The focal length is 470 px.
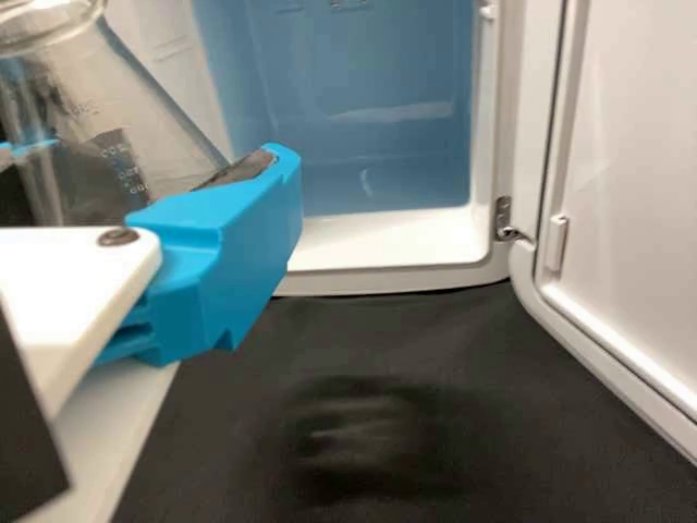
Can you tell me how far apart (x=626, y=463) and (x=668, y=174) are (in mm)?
139

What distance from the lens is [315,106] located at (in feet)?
1.628

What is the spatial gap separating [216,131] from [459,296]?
0.229 metres

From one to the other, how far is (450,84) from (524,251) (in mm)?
236

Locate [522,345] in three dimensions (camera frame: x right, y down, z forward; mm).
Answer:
(114, 54, 306)

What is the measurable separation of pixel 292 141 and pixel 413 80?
14.1 cm

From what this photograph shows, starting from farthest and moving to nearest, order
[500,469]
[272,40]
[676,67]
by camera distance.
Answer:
1. [272,40]
2. [500,469]
3. [676,67]

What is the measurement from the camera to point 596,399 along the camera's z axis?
0.266m

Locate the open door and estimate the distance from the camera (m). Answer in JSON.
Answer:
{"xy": [632, 218], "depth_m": 0.229}

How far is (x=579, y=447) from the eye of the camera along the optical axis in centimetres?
24.4

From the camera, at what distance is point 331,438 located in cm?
27.3

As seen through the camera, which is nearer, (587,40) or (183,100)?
(587,40)

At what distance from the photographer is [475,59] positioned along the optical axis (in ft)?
1.102

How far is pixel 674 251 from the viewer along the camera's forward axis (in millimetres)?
212

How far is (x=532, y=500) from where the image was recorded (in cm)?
22.6

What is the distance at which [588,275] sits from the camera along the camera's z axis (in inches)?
10.52

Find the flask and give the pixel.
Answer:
[83,120]

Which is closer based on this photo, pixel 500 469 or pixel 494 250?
pixel 500 469

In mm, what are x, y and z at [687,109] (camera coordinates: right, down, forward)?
(135, -60, 188)
